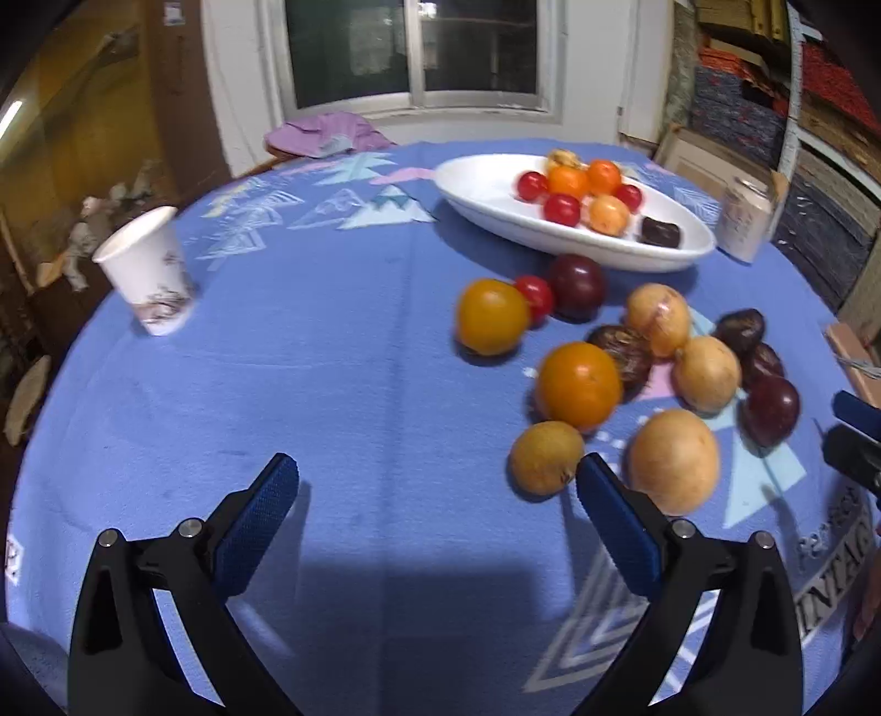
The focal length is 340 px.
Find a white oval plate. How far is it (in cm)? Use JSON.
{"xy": [478, 185], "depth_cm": 30.2}
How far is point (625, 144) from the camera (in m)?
1.113
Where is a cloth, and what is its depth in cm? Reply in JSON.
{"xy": [408, 585], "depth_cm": 10.2}
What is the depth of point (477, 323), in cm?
15.1
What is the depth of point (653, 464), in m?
0.104
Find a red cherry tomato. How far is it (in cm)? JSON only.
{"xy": [537, 292], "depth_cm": 17.5}
